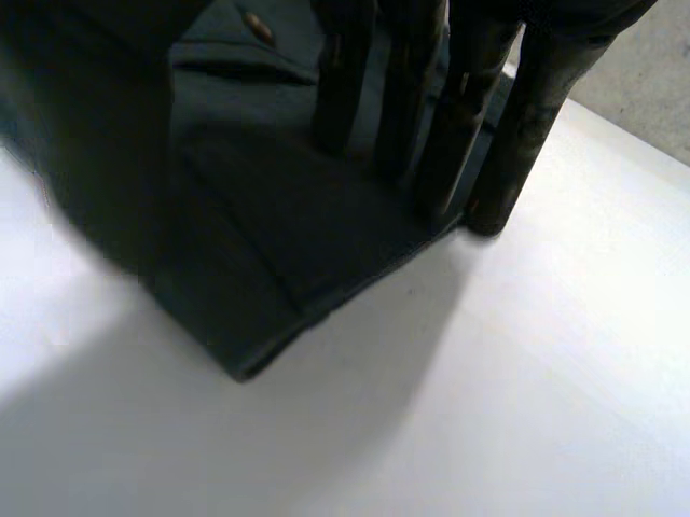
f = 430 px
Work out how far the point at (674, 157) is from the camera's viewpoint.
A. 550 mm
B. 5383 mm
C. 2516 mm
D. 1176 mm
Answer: A
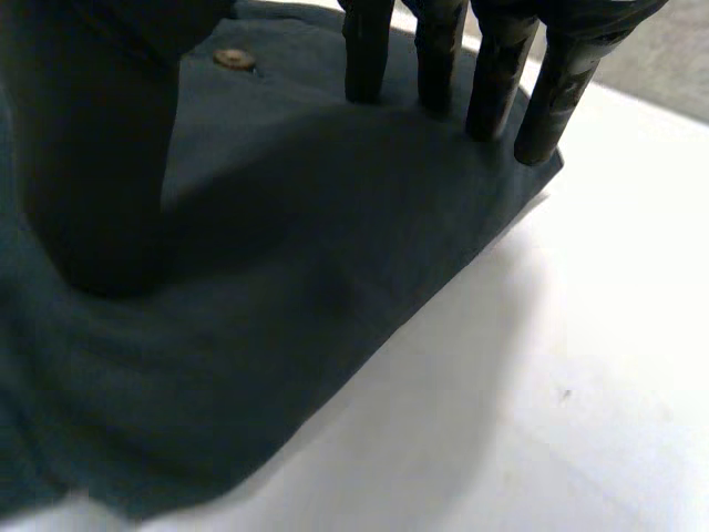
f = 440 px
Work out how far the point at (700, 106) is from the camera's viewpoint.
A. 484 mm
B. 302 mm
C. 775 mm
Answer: A
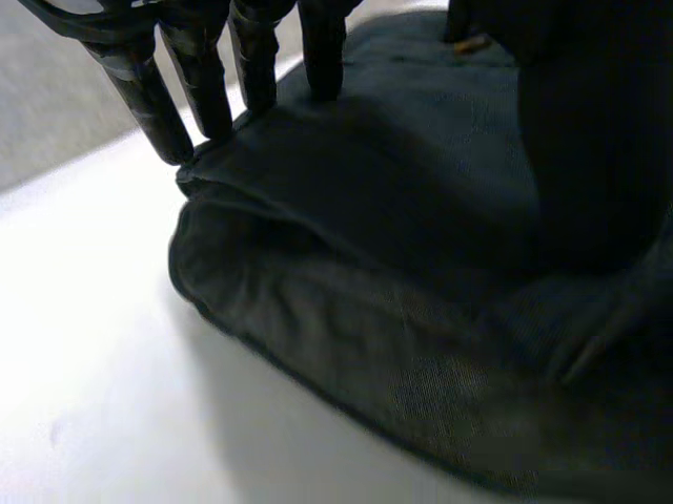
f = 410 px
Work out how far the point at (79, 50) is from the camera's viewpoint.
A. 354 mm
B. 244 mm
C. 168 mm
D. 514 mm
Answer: D
